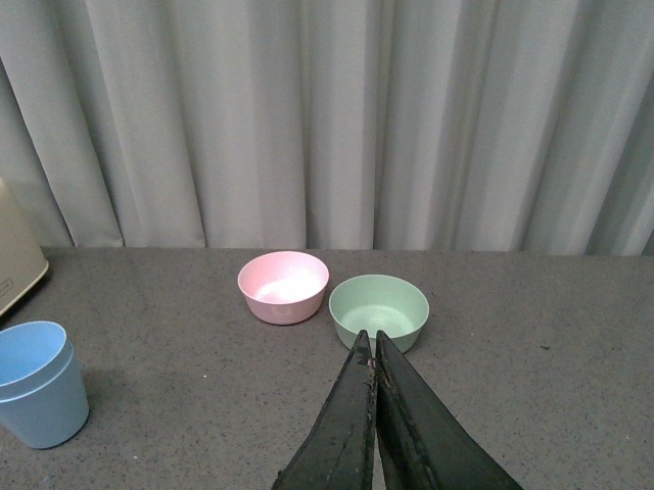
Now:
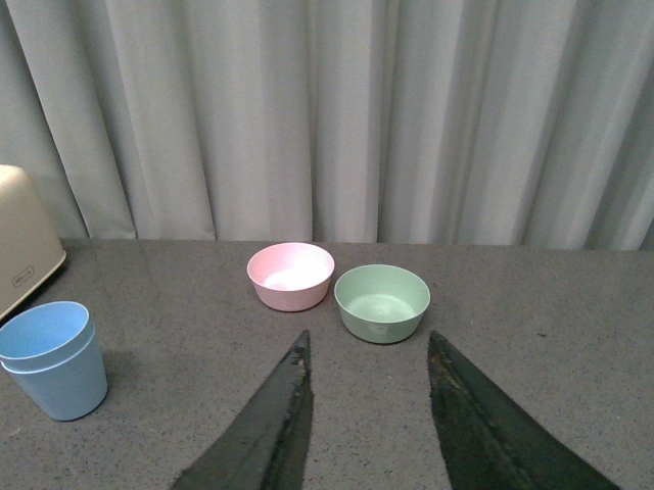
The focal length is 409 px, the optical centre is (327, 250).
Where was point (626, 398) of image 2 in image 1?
[635, 416]
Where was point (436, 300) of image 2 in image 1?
[435, 311]
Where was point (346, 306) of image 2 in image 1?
[341, 319]
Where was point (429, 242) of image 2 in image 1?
[427, 248]
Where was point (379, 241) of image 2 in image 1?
[375, 248]
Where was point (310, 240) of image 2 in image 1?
[303, 247]
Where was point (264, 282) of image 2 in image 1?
[255, 294]
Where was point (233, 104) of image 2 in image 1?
[222, 108]
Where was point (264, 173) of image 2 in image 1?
[255, 178]
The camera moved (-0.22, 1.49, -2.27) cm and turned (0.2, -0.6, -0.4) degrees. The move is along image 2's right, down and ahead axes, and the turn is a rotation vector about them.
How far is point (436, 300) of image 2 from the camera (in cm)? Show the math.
In image 1: (435, 311)
Lens distortion: small
Corrected for the turn = (435, 311) rotated by (-0.2, 0.6, 0.4) degrees = (439, 313)
Shift in y = 313 − 300 = 13 px
Pixels from centre = 313 − 250 = 63 px
Depth = (focal length × move down − pixels from centre × move ahead) / shift = (409 × 1.49 − 63 × (-2.27)) / 13 = (609.41 − (-143.01)) / 13 = 752.42 / 13 = 57.9 cm
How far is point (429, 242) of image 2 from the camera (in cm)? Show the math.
In image 1: (427, 248)
Lens distortion: small
Corrected for the turn = (427, 248) rotated by (-0.2, 0.6, 0.4) degrees = (432, 250)
Shift in y = 250 − 242 = 8 px, too small to triangulate
Depth by eye ≈ 72.0 cm
